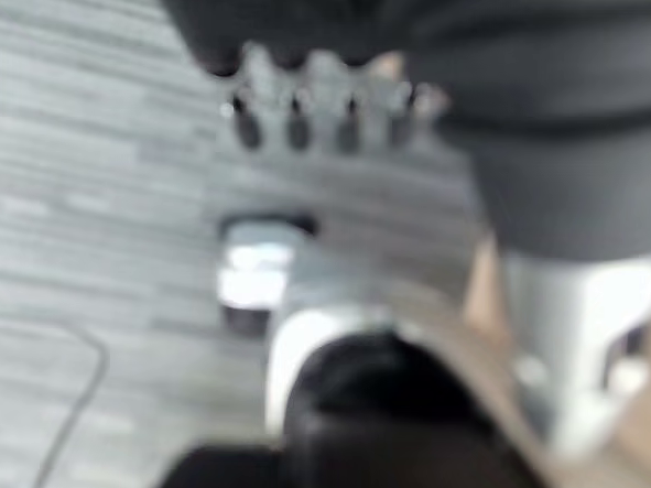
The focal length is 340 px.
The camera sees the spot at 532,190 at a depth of 83 millimeters.
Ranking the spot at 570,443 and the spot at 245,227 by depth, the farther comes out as the spot at 245,227.
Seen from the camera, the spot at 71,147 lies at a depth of 575 millimeters.
